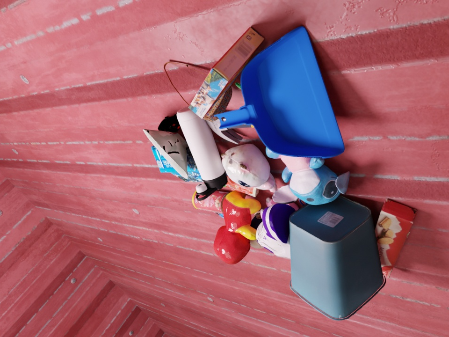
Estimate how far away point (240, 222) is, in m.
1.18
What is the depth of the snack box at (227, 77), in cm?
83.7
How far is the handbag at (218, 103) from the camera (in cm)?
97.8
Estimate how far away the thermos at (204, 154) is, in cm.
108.8
